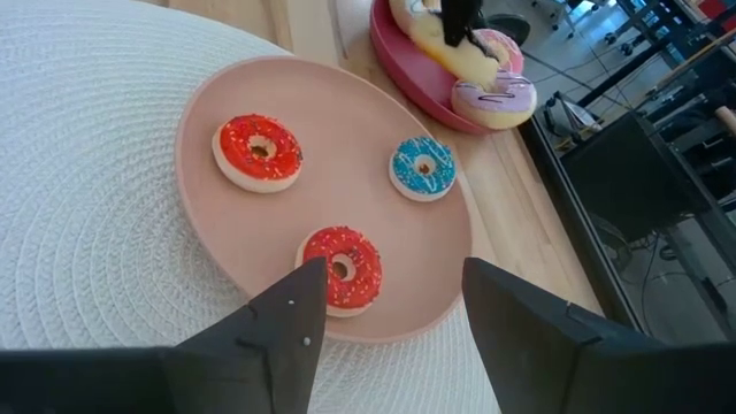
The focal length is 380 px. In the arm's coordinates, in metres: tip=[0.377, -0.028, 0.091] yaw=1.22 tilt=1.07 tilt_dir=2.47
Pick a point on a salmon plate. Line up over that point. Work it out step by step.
Salmon plate: pixel (332, 207)
Spot straight below the gripper: (284, 354)
Offset right in the image ≈ 0.016 m
Offset up in the image ≈ 0.089 m
Image right, in the arm's axes = (cos(yaw), sin(yaw)) = (cos(1.22), sin(1.22)) = (0.344, 0.939)
Image up, in the arm's axes = (-sin(yaw), cos(yaw)) = (-0.939, 0.344)
Move = offset right × image right + offset up × image up = 0.016 × (0.344, 0.939) + 0.089 × (-0.939, 0.344) = (-0.078, 0.046) m
New position = tip + move = (0.377, -0.028) + (-0.078, 0.046) = (0.299, 0.018) m
Distance to move = √((-0.078)² + 0.046²) = 0.091 m
Already lined up (within 0.02 m)? 0.091 ≥ 0.02, so no
